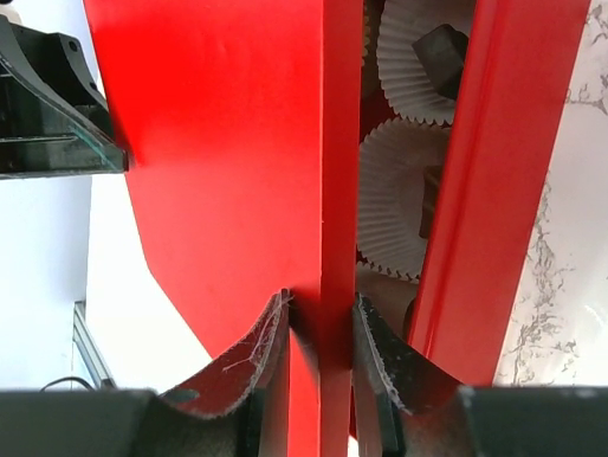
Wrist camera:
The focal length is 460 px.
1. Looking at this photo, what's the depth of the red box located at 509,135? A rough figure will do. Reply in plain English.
That's 16 cm.
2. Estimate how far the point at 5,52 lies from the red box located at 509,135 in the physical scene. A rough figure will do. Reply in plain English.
Best guess: 29 cm.
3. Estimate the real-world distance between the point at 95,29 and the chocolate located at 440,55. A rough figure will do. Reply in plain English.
Somewhere around 23 cm.
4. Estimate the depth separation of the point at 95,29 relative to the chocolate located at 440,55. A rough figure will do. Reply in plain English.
My estimate is 11 cm.
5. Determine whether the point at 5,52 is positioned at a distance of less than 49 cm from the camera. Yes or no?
Yes.
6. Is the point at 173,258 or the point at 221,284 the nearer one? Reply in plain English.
The point at 221,284 is in front.
